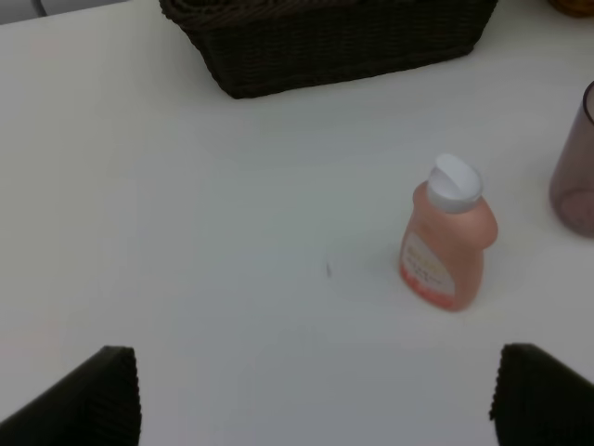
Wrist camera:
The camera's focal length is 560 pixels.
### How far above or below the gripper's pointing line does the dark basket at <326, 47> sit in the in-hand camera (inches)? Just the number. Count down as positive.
-1.1

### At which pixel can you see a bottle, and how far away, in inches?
<445, 242>, 12.4 inches

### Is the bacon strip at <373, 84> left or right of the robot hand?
Bacon strip not visible

